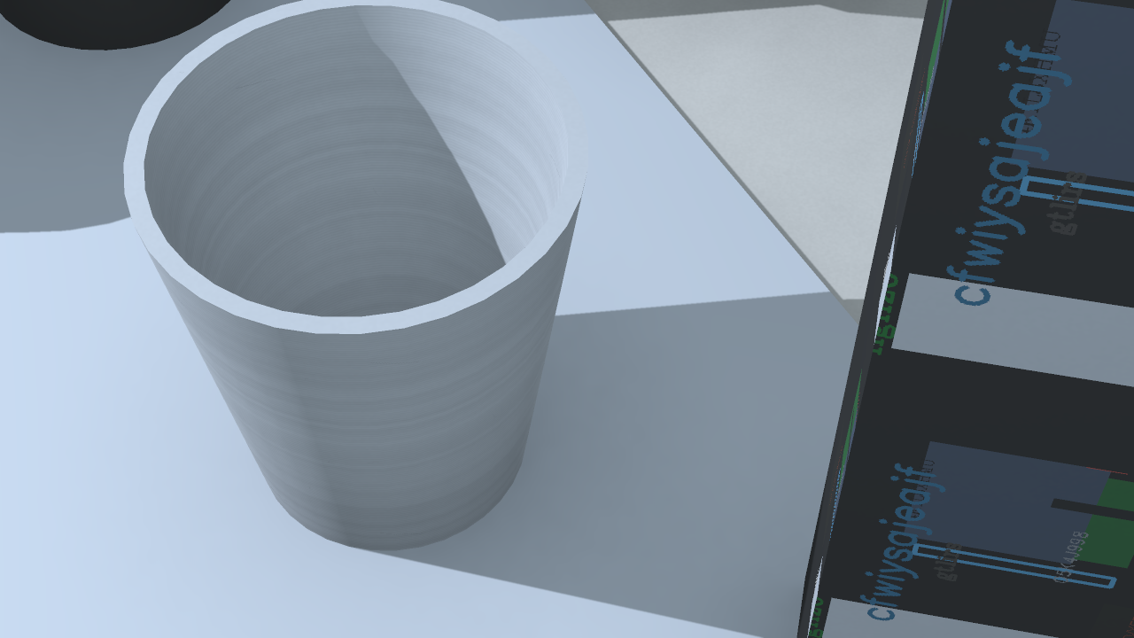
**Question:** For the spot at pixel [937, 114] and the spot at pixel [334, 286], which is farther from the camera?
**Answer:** the spot at pixel [334, 286]

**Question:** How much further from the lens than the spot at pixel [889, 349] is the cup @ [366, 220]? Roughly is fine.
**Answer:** 12 centimetres

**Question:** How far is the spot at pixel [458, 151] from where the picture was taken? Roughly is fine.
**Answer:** 31 centimetres

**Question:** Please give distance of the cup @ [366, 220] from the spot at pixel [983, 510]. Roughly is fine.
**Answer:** 14 centimetres

